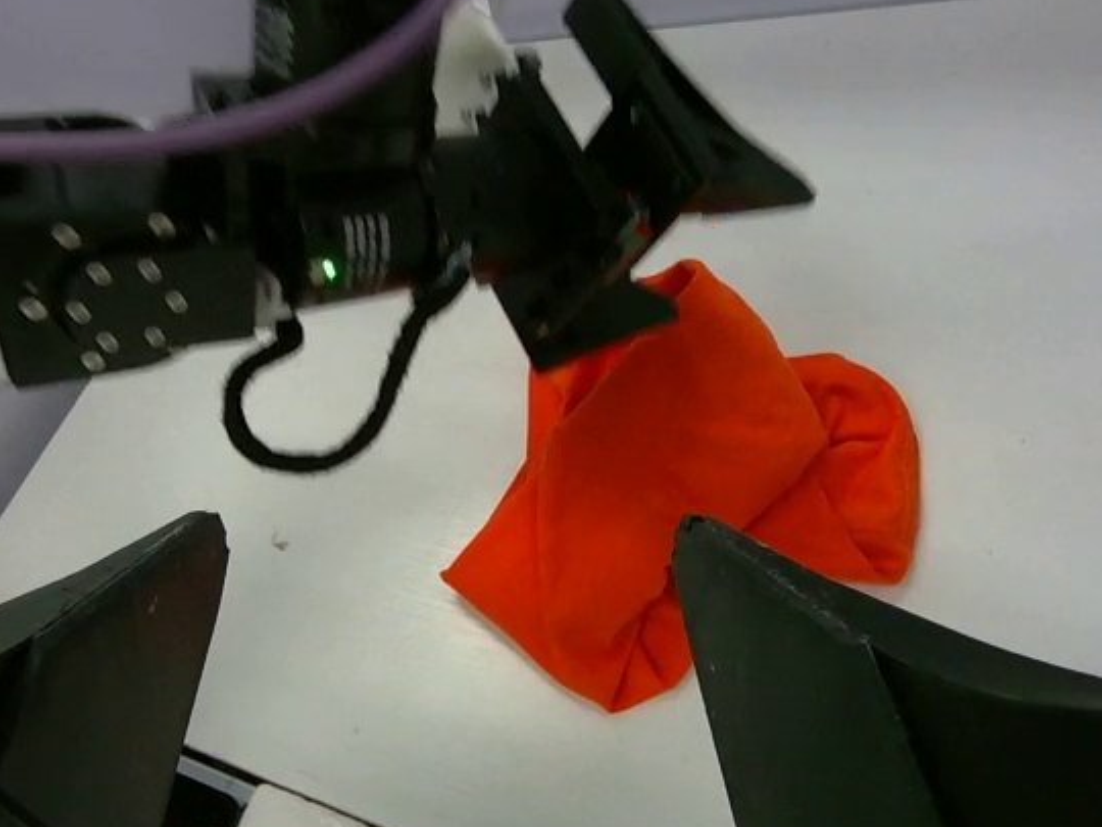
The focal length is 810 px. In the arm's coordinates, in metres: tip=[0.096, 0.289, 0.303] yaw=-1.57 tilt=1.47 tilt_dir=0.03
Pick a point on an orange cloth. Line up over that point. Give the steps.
Orange cloth: at (676, 423)
Where the gripper would land: (664, 809)
Gap right in the picture ≈ 0.040 m
Gap up in the picture ≈ 0.189 m
Picture right, in the arm's axes = (cos(yaw), sin(yaw)) = (cos(-1.57), sin(-1.57)) = (0.001, -1.000)
Picture up, in the arm's axes = (-sin(yaw), cos(yaw)) = (1.000, 0.001)
Move = gap right · picture right + gap up · picture up = 0.040 · (0.001, -1.000) + 0.189 · (1.000, 0.001) = (0.189, -0.040) m
Goal = tip + move = (0.096, 0.289) + (0.189, -0.040) = (0.285, 0.249) m
Distance to move = √(0.189² + (-0.040)²) = 0.193 m
Lined up to begin with (within 0.02 m)? 0.193 ≥ 0.02, so no
